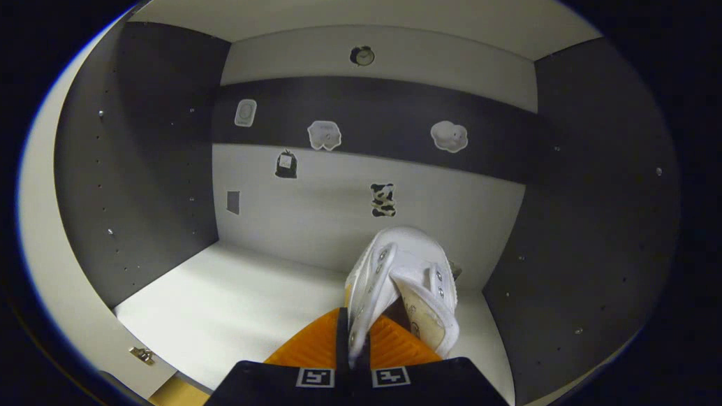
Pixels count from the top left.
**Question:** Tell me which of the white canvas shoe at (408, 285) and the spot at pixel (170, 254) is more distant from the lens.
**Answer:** The spot at pixel (170, 254)

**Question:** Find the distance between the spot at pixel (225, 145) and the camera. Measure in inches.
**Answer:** Approximately 11.9 inches

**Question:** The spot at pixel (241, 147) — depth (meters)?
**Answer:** Approximately 0.301 meters

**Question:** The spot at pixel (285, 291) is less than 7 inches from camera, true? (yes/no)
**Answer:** No

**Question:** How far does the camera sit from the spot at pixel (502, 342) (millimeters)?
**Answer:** Approximately 192 millimeters

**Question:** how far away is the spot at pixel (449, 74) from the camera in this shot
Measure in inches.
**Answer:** Approximately 9.0 inches

